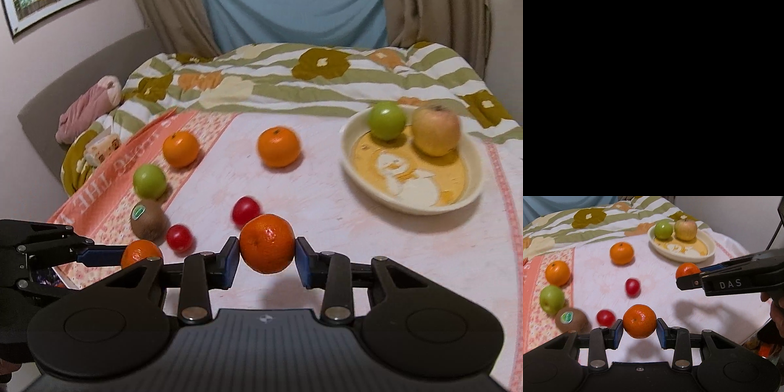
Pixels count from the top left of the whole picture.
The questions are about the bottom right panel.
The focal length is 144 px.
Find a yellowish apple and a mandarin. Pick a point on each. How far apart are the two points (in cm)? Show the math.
Yellowish apple: at (685, 230), depth ≈ 37.2 cm
Mandarin: at (639, 321), depth ≈ 13.5 cm
Offset across the image ≈ 23.9 cm
Depth offset = 37.2 − 13.5 = 23.7 cm
Total distance = √(offset across the image² + depth offset²) = √(23.9² + 23.7²) = 33.7 cm
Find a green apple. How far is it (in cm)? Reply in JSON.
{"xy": [663, 231], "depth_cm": 38.3}
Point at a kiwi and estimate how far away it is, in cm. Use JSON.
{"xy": [571, 321], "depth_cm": 19.9}
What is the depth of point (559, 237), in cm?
74.1
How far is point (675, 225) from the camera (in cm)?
39.1
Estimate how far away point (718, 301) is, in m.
0.274
